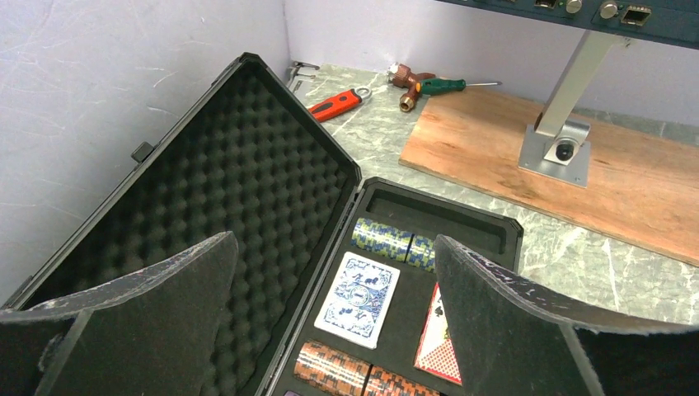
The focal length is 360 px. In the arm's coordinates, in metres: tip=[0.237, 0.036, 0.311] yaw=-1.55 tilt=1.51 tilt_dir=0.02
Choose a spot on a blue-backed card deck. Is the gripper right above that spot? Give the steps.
Blue-backed card deck: pixel (350, 318)
Where the gripper would land: (339, 362)
Error right in the image ≈ 0.011 m
Error up in the image ≈ 0.045 m
Image right, in the arm's axes = (cos(yaw), sin(yaw)) = (cos(-1.55), sin(-1.55)) = (0.021, -1.000)
Image up, in the arm's axes = (-sin(yaw), cos(yaw)) = (1.000, 0.021)
Move = error right * image right + error up * image up = 0.011 * (0.021, -1.000) + 0.045 * (1.000, 0.021) = (0.045, -0.010) m
Goal = tip + move = (0.237, 0.036) + (0.045, -0.010) = (0.282, 0.026) m
Distance to move = sqrt(0.045^2 + (-0.010)^2) = 0.046 m
Lined up (within 0.02 m)? 0.046 >= 0.02, so no
